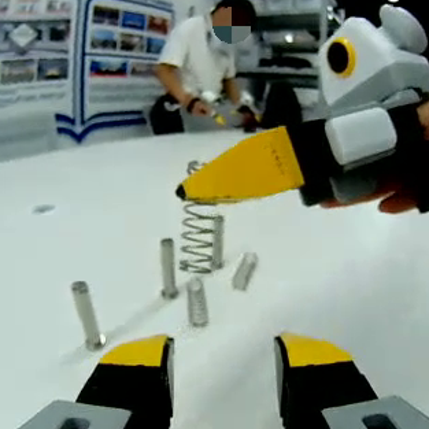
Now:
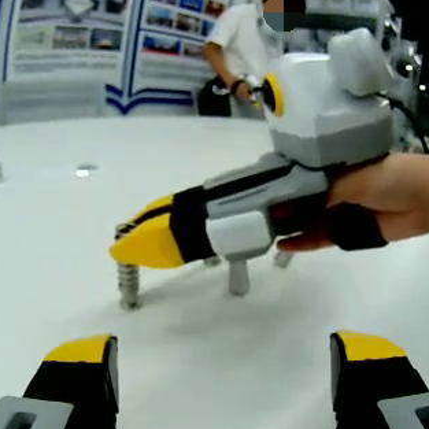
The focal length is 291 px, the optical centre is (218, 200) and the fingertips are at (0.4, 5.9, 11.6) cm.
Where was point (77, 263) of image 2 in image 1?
[45, 310]
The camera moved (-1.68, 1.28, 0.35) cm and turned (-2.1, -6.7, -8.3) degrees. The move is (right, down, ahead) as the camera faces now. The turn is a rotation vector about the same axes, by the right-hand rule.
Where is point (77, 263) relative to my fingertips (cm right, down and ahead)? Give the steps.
Match in image 1: (45, 310)
Lens distortion: too large to triangulate
Depth ≈ 23.2 cm
Right of the camera ≈ -12.5 cm
Down from the camera ≈ 5.6 cm
From the fingertips = (right, down, depth) - fingertips = (-12.5, 5.6, 23.2) - (0.4, 5.9, 11.6) = (-12.9, -0.3, 11.6) cm
If I closed now, would that point be between the fingertips? no
